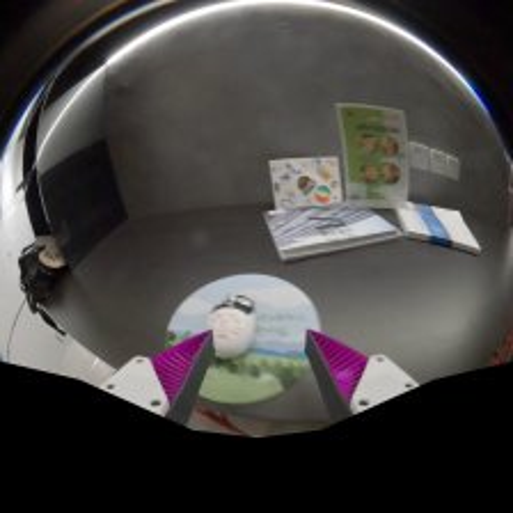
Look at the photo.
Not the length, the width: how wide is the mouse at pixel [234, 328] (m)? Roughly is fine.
That'd be about 0.06 metres.
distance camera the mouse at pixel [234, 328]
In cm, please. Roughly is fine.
Close to 22 centimetres.
